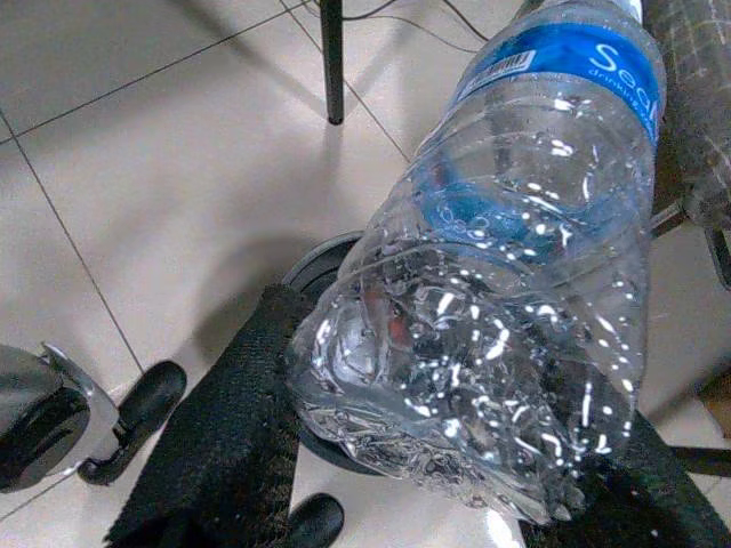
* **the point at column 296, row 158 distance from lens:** 78.4 centimeters.
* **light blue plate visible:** No.
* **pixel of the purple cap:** Not in this picture.
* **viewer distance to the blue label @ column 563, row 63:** 11.8 centimeters.
